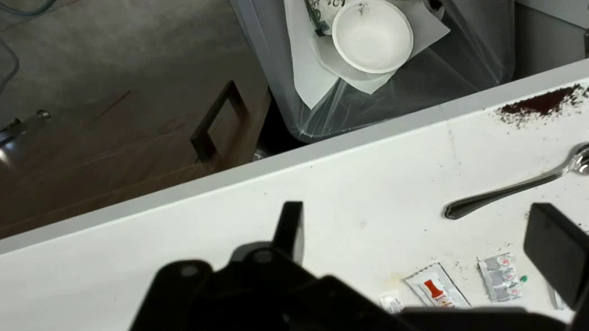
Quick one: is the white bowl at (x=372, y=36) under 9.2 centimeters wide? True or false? false
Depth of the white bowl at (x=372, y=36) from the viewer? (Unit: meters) 0.805
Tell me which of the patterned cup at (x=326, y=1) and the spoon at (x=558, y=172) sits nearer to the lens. spoon
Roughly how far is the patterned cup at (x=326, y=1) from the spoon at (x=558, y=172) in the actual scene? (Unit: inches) 22.0
